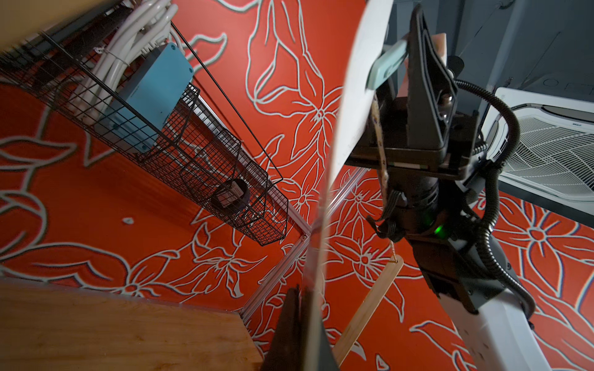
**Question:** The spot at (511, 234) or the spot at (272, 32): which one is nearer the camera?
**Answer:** the spot at (272, 32)

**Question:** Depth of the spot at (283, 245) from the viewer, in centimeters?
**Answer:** 85 cm

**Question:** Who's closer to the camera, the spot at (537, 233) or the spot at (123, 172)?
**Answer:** the spot at (123, 172)

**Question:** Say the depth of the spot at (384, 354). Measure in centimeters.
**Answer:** 63 cm

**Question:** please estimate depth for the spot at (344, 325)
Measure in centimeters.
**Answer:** 71 cm

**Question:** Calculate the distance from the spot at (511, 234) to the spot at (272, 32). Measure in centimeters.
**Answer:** 88 cm

